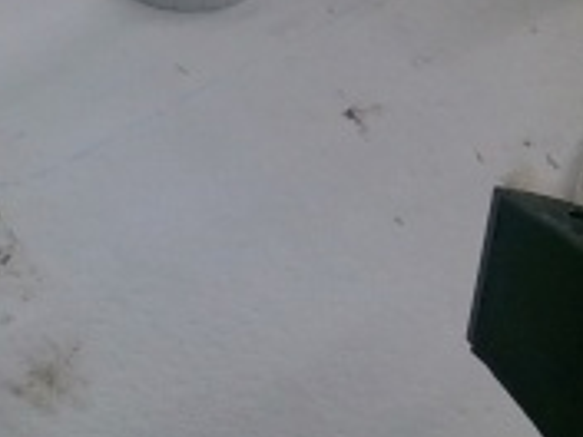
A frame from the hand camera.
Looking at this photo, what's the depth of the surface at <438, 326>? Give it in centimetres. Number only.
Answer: 18.6
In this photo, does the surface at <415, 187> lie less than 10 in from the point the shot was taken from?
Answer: yep
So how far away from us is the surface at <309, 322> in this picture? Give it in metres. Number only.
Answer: 0.181
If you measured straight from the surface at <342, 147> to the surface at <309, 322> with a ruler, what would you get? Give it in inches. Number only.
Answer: 2.6
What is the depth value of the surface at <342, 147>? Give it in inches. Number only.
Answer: 8.8
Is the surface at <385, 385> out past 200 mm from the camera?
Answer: nope
